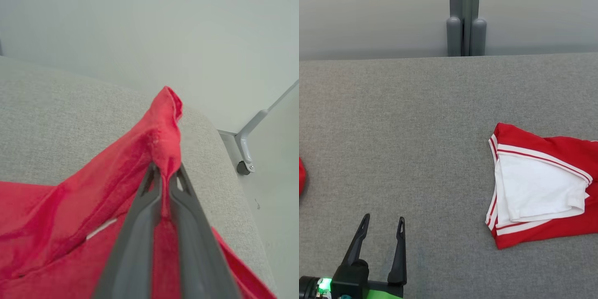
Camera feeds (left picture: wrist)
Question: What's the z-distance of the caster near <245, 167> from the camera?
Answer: It's roughly 89.2 centimetres from the lens.

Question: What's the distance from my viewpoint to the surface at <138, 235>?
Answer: 6.5 centimetres, roughly.

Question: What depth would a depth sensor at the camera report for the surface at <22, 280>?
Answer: 15.2 centimetres or so.

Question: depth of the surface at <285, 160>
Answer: The camera is 109.3 centimetres from the surface at <285, 160>.

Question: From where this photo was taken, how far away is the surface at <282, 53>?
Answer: I'd estimate 64.0 centimetres.

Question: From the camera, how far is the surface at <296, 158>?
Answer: 111.3 centimetres from the camera.

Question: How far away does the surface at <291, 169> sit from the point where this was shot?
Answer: It's roughly 109.3 centimetres from the lens.

